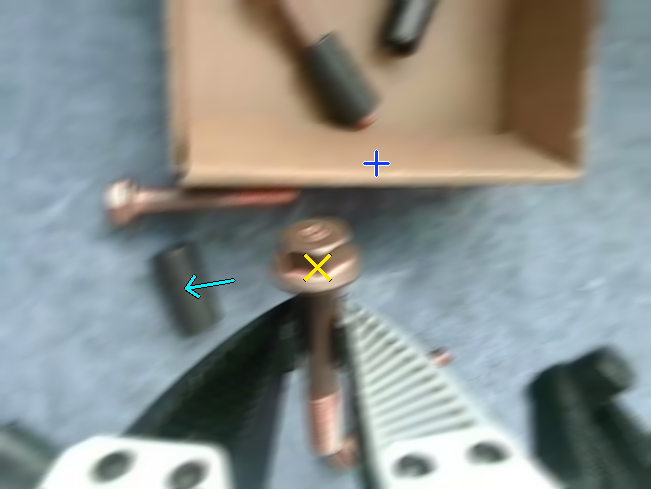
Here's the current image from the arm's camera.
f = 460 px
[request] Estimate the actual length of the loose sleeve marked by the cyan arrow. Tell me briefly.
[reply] Approximately 3.6 cm.
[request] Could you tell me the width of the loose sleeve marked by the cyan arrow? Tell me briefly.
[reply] 1.8 cm
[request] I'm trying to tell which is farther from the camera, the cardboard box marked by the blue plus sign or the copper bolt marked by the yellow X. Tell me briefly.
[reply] Farther: the cardboard box
